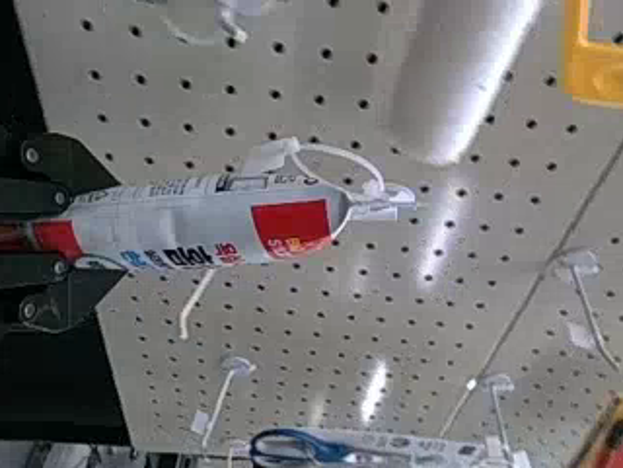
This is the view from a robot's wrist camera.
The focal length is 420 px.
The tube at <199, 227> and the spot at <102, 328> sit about 36.2 cm from each other.
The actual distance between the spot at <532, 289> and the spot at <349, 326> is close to 16.9 cm.
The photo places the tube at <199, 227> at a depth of 11.4 cm.
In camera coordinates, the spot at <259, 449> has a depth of 37.7 cm.
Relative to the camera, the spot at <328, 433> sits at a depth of 37.6 cm.
